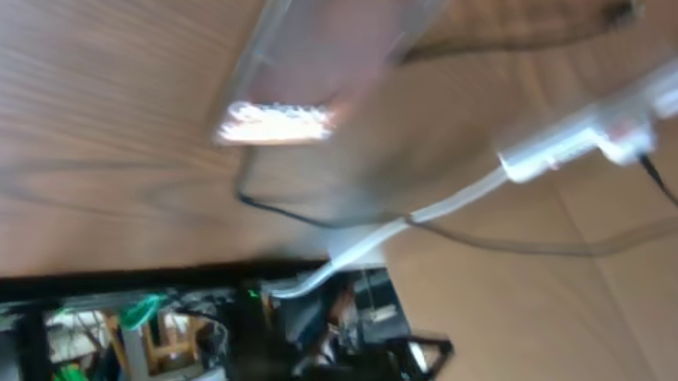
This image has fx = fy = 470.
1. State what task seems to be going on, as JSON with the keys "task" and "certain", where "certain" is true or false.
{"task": "unclear; possibly moving over or handling something near cables on a wood-grain surface", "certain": false}
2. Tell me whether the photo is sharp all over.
No, much of it is blurred.
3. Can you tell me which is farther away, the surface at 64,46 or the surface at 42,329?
the surface at 42,329
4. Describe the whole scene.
A blurry, tilted view shows a brown wood-grain surface with dark cables and a white cord leading to what looks like a white power strip. A blurred, shiny object with a bright end is near the top, and a plain tan surface is at the right. Past a dark edge at the lower left is a cluttered area with green and wooden things.
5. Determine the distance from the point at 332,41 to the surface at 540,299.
approximately 78.4 centimeters
